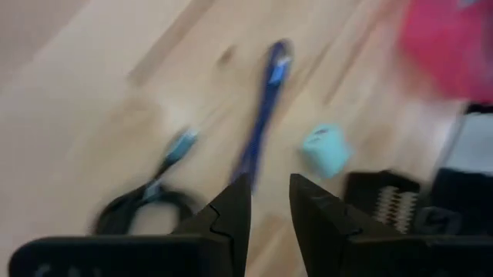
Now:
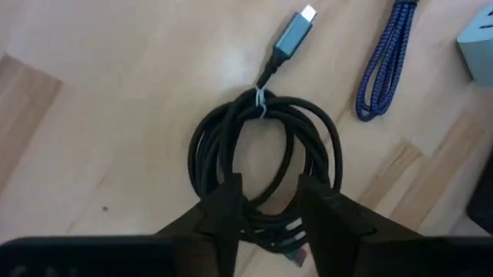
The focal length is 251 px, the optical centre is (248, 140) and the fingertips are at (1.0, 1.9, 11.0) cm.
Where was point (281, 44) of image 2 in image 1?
[169, 155]
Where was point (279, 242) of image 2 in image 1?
out of view
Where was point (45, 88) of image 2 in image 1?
out of view
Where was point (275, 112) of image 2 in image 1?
[168, 197]
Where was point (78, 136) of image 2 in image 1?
out of view
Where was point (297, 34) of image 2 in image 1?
[182, 147]
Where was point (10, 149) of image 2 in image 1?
out of view
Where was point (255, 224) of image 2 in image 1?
out of view
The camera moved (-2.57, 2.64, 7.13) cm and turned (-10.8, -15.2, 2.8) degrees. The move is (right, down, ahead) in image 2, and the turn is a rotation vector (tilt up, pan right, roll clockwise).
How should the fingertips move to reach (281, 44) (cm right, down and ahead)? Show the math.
Match in image 1: (169, 155)
Lens distortion: small
Without the rotation = (169, 155) rotated by (10.8, 15.2, -2.8) degrees = (238, 110)
Disparity in y = 110 - 44 = 66 px
Pixels from centre = 110 - 140 = -30 px
Depth = (focal length * move down - pixels from centre * move ahead) / disparity = (251 * 2.64 - (-30) * 7.13) / 66 = (662.64 - (-213.9)) / 66 = 876.54 / 66 = 13.3 cm
Right of the camera = (x - centre x) * depth / focal length = (281 - 248) * 13.3 / 251 = 1.7 cm
Down from the camera = (y - centre y) * depth / focal length = (44 - 140) * 13.3 / 251 = -5.1 cm
Offset = (right, down, depth) - fingertips = (1.7, -5.1, 13.3) - (1.0, 1.9, 11.0) = (0.7, -7.0, 2.3) cm
If I closed now, would that point be between the fingertips? no
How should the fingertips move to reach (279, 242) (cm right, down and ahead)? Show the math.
Match in image 1: out of view, so can't triangulate
Depth ≈ 17.1 cm
Right of the camera = (x - centre x) * depth / focal length = (279 - 248) * 17.1 / 251 = 2.1 cm
Down from the camera = (y - centre y) * depth / focal length = (242 - 140) * 17.1 / 251 = 6.9 cm
Offset = (right, down, depth) - fingertips = (2.1, 6.9, 17.1) - (1.0, 1.9, 11.0) = (1.1, 5.0, 6.1) cm
If I closed now, would that point be between the fingertips? no
